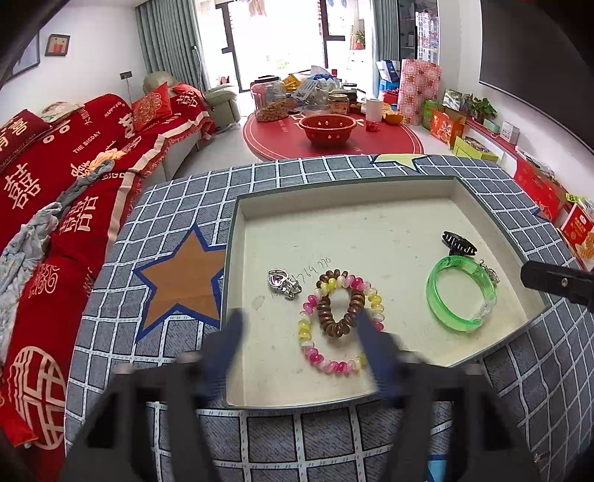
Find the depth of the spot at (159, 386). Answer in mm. Depth: 59 mm.
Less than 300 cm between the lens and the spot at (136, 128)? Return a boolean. True
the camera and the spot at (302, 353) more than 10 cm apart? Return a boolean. True
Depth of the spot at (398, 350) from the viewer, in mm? Roughly 79 mm from the viewpoint.
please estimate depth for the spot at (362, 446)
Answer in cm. Roughly 11.0 cm from the viewpoint.
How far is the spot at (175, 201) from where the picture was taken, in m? The depth is 0.324 m.
